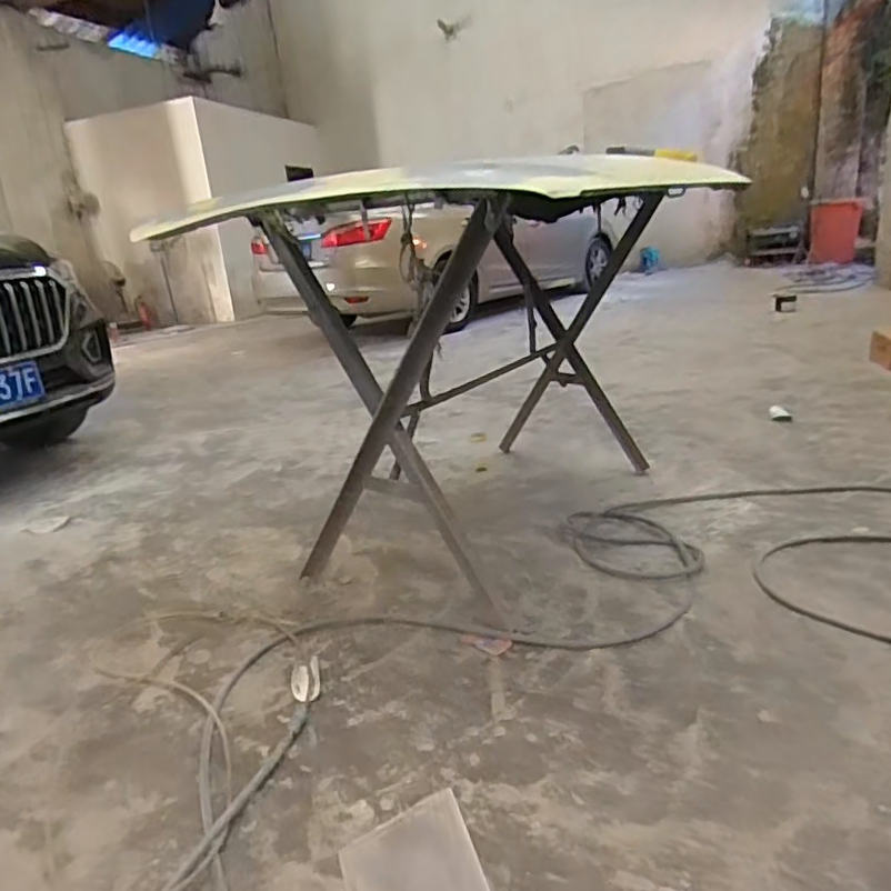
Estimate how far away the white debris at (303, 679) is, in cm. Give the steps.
Endpoints: (311, 656), (314, 701)
True size ≈ 9.6 cm
Size in the image = √((314 - 311)² + (701 - 656)²) = 45 px
Focal length ≈ 660 px
Distance = focal length × true size / size in the image = 660 × 9.6 / 45 = 140.8 cm
